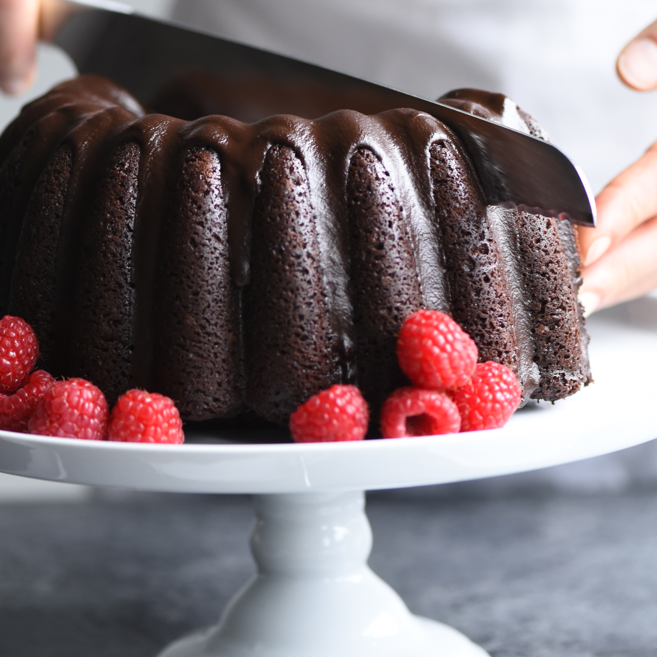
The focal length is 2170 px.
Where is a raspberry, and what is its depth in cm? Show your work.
Position in the image: (436, 350)
Endpoints: (404, 320), (468, 381)
Size in pixels = sqrt((468 - 404)^2 + (381 - 320)^2) = 88 px
Physical size: about 2.7 cm
Distance from the camera = focal length * physical size / size in pixels = 2170 * 2.7 / 88 = 66.6 cm
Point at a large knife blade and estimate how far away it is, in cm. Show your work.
Position in the image: (300, 92)
Endpoints: (43, 9), (589, 187)
Size in pixels = sqrt((589 - 43)^2 + (187 - 9)^2) = 574 px
Physical size: about 20.7 cm
Distance from the camera = focal length * physical size / size in pixels = 2170 * 20.7 / 574 = 78.3 cm
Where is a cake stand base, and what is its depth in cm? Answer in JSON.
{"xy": [319, 641], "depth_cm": 69.9}
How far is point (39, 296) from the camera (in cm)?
71.6
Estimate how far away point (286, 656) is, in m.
0.69
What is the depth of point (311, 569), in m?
0.71
